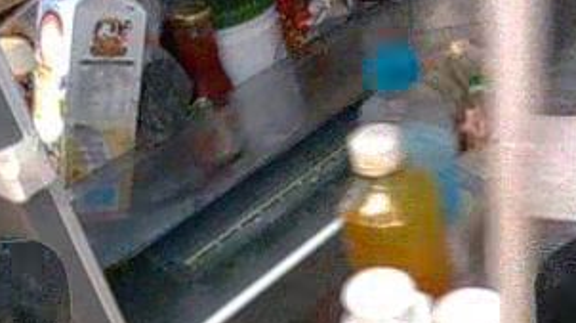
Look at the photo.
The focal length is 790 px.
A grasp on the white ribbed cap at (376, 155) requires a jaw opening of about 3 centimeters.
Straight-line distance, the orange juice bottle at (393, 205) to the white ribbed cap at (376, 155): 4 centimeters.
